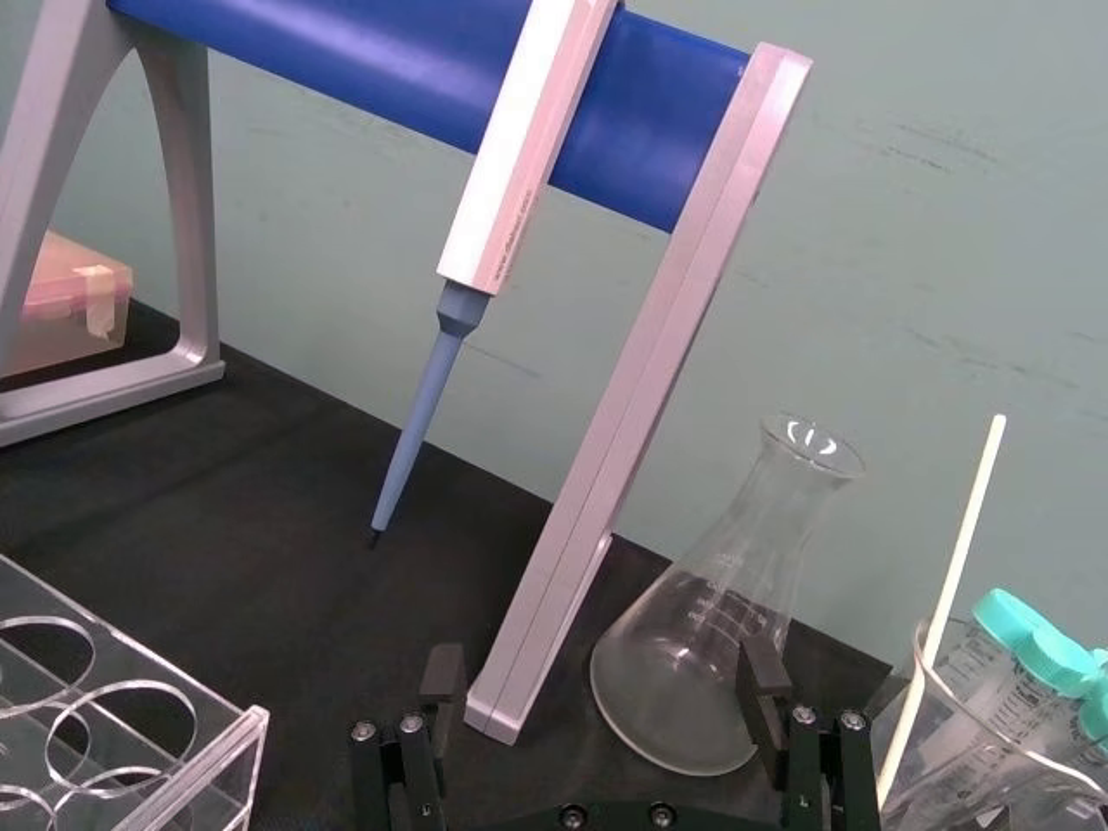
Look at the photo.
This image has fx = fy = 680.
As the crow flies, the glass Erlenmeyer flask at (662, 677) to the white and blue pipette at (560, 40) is 24 centimetres.
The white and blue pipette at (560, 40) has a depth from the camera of 22 centimetres.
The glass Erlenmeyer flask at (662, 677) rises 15 centimetres from the tabletop.
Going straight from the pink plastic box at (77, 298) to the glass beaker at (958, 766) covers 49 centimetres.
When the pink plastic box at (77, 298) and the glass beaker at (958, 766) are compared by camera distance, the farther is the pink plastic box.
